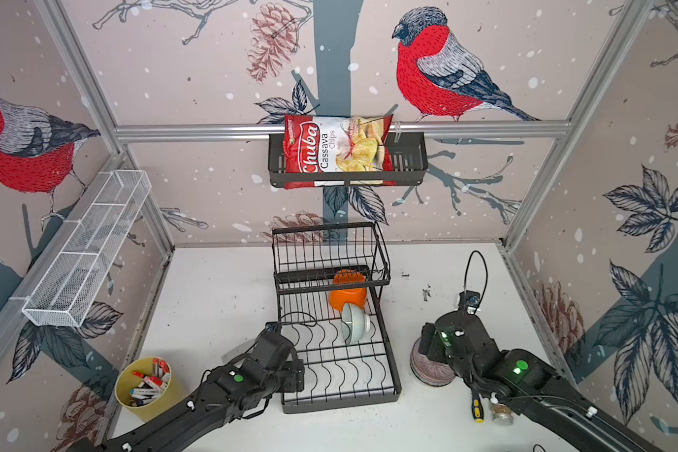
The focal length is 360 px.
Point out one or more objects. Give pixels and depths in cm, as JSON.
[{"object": "red cassava chips bag", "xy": [311, 143], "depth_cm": 88.7}, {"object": "white wire mesh shelf", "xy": [107, 214], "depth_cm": 87.4}]
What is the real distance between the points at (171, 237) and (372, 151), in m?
0.77
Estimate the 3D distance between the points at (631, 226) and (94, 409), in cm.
130.6
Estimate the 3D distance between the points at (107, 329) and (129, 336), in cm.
11.6
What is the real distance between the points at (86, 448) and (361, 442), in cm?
57.8
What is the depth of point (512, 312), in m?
1.06
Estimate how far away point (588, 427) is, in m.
0.46
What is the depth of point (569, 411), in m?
0.47
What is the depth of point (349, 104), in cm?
93.0
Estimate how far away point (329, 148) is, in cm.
89.7
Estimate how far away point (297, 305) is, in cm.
104.0
